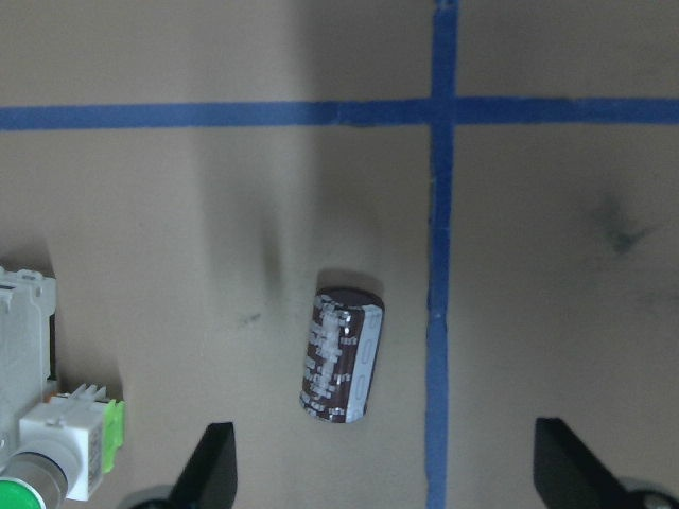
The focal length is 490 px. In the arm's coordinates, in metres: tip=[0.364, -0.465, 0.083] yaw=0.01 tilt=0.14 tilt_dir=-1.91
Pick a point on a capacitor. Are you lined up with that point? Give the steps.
Capacitor: pixel (347, 317)
Going straight down, the gripper lands at: (377, 366)
Offset right in the picture ~ -0.012 m
Offset up in the picture ~ 0.024 m
Picture right, in the arm's axes = (cos(yaw), sin(yaw)) = (cos(0.01), sin(0.01)) = (1.000, 0.010)
Picture up, in the arm's axes = (-sin(yaw), cos(yaw)) = (-0.010, 1.000)
Move = offset right * picture right + offset up * picture up = -0.012 * (1.000, 0.010) + 0.024 * (-0.010, 1.000) = (-0.012, 0.024) m
Target = tip + move = (0.364, -0.465) + (-0.012, 0.024) = (0.352, -0.441) m
Distance to move = sqrt((-0.012)**2 + 0.024**2) = 0.027 m
Lined up (within 0.02 m)? 0.027 >= 0.02, so no
